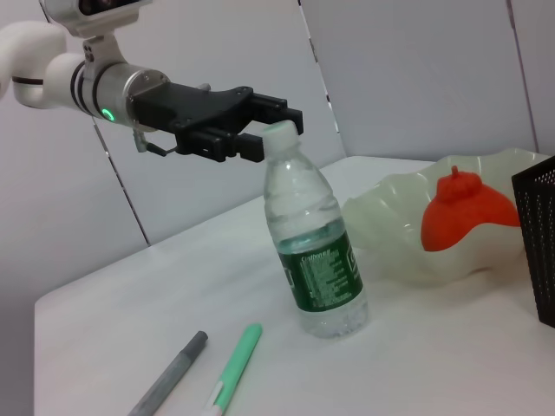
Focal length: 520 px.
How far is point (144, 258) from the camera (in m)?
0.808
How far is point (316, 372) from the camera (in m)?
0.396
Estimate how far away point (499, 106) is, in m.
0.665
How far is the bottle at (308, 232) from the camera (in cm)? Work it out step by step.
True size ≈ 17.7 cm
Endpoints: (273, 125), (343, 335)
Apparent size = √((343 − 273)² + (335 − 125)²) = 221 px
Distance from the camera = focal length × true size / apparent size = 520 × 17.7 / 221 = 41.6 cm
